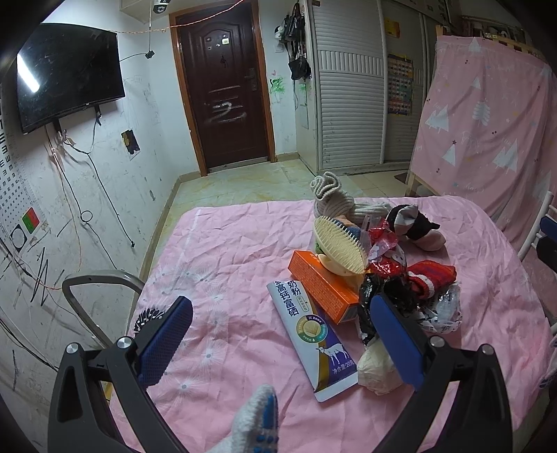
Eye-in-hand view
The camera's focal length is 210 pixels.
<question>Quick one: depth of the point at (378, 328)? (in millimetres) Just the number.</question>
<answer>95</answer>
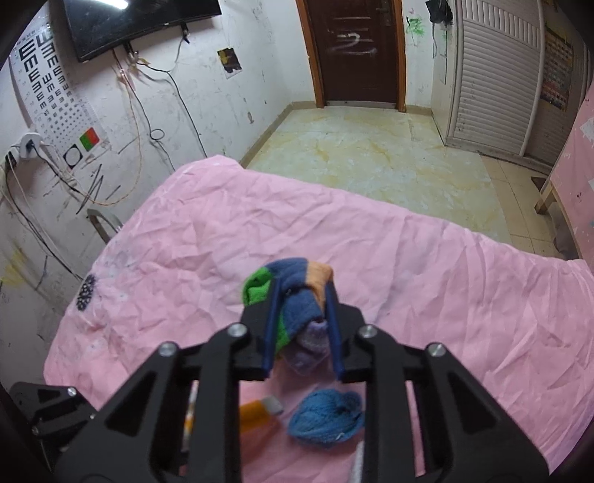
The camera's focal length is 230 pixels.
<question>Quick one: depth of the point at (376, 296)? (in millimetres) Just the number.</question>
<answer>135</answer>
